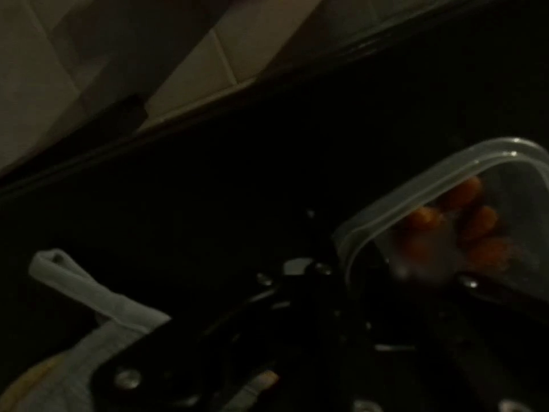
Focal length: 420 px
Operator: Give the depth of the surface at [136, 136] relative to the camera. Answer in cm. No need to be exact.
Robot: approx. 17 centimeters
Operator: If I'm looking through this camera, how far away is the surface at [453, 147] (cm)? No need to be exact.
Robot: approx. 18 centimeters
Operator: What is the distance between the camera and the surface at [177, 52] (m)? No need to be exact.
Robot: approx. 0.91 meters
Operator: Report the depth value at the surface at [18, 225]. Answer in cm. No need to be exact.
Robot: approx. 19 centimeters
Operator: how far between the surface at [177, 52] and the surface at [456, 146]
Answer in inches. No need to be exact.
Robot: approx. 33 inches
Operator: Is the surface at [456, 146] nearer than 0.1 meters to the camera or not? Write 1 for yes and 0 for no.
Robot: 0
